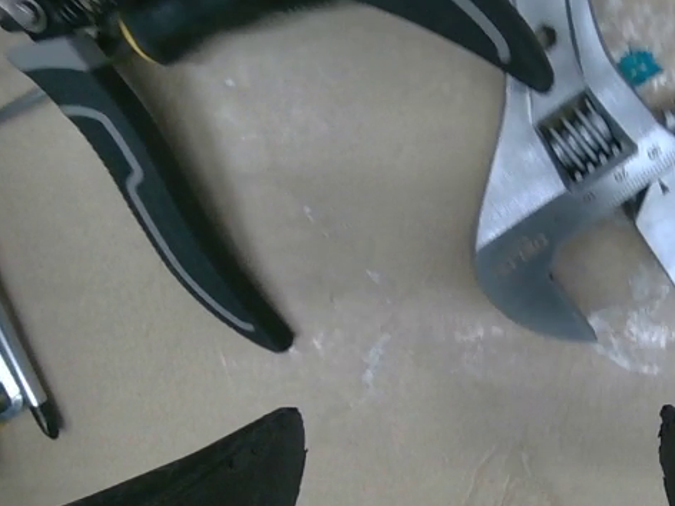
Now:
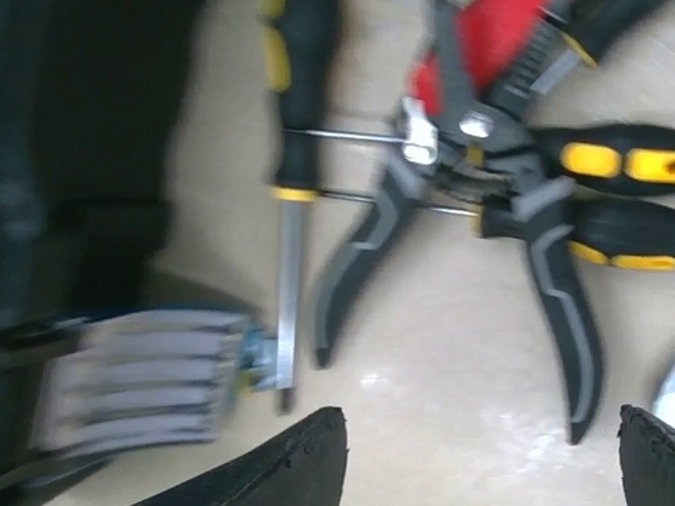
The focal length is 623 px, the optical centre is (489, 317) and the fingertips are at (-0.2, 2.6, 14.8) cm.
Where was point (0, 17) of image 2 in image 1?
out of view
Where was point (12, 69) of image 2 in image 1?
out of view
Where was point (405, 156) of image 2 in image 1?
[19, 25]
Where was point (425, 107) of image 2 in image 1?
out of view
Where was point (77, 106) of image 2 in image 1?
out of view
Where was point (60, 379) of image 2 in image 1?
out of view
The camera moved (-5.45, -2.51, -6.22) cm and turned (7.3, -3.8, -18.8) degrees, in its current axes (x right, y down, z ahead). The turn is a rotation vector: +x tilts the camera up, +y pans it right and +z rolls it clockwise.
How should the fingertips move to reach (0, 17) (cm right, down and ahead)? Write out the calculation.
Same point in image 1: out of view, so can't triangulate
Depth by eye ≈ 16.0 cm
Right of the camera ≈ -12.8 cm
Down from the camera ≈ -7.8 cm
Offset = (right, down, depth) − fingertips = (-12.8, -7.8, 16.0) − (-0.2, 2.6, 14.8) = (-12.6, -10.4, 1.2) cm
If I closed now, would that point be between the fingertips? no
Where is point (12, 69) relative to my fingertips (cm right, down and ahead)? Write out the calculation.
Same point in image 1: out of view, so can't triangulate
Depth by eye ≈ 16.2 cm
Right of the camera ≈ -12.6 cm
Down from the camera ≈ -6.6 cm
Offset = (right, down, depth) − fingertips = (-12.6, -6.6, 16.2) − (-0.2, 2.6, 14.8) = (-12.4, -9.2, 1.4) cm
If I closed now, would that point be between the fingertips? no
